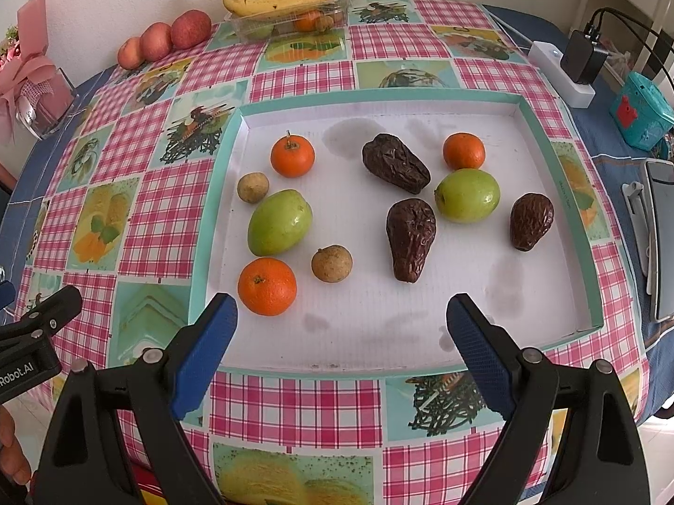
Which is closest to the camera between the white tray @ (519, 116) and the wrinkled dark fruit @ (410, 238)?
The nearer one is the wrinkled dark fruit.
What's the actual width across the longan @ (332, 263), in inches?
That'd be about 1.1 in.
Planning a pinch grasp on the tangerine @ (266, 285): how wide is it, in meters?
0.038 m wide.
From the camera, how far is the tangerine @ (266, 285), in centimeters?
I'd say 17.0 cm.
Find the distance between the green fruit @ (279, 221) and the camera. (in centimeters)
The depth is 18.8 cm.
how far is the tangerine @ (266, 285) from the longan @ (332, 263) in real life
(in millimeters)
About 44 mm, straight-line.
